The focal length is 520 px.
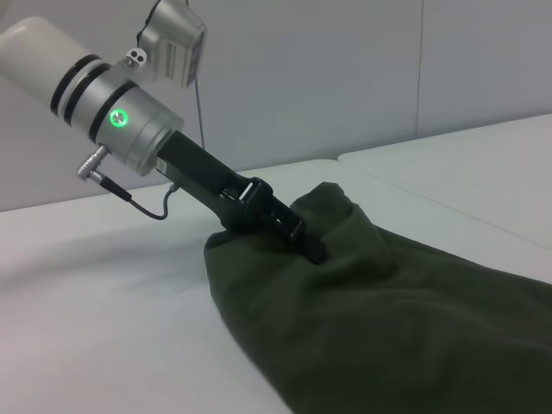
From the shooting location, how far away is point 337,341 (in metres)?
0.359

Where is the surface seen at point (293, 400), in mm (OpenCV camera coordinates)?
(8, 116, 318)

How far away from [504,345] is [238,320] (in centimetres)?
18.5

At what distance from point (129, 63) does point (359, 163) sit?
0.433 metres

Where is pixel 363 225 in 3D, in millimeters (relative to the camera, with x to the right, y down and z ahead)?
(81, 16, 512)

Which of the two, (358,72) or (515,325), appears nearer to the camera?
(515,325)

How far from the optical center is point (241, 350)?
0.371m

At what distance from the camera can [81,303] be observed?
0.448 meters

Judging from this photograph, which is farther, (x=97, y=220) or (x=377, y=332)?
(x=97, y=220)

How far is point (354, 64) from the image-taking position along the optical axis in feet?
2.742

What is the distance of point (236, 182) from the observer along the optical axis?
0.454 metres

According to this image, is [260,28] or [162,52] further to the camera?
[260,28]

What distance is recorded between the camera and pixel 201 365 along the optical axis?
0.359m

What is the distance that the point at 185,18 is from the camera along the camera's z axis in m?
0.454

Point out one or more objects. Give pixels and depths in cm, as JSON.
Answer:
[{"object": "shirt", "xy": [414, 327], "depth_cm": 36.5}]

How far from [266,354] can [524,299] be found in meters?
0.203

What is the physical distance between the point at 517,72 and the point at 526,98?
0.064 m

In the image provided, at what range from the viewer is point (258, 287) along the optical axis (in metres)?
0.429
